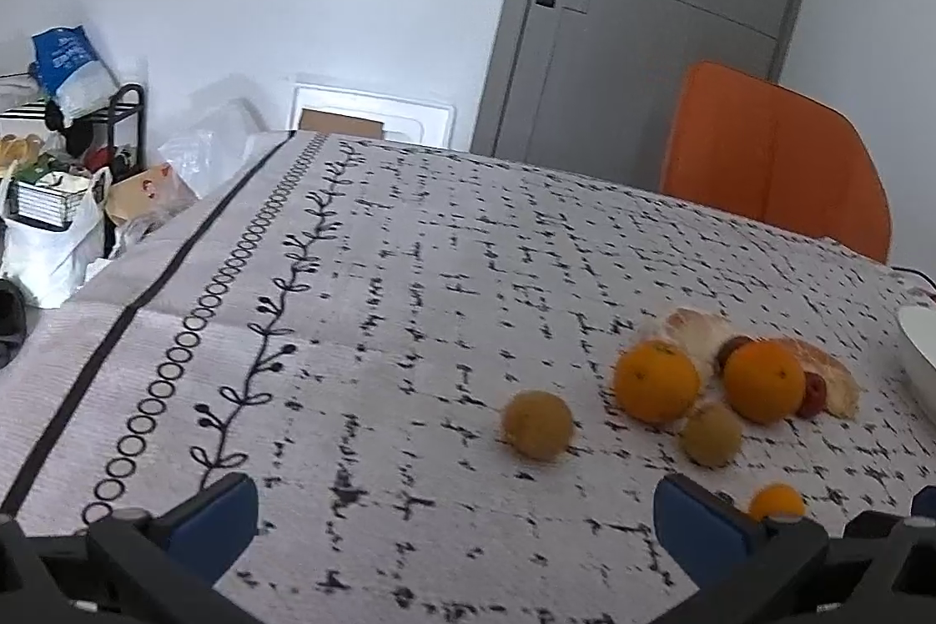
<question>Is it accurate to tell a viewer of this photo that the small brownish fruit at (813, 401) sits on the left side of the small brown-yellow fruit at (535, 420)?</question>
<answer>No.</answer>
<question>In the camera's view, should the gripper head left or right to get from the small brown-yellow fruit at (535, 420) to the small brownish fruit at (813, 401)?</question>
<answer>Right.</answer>
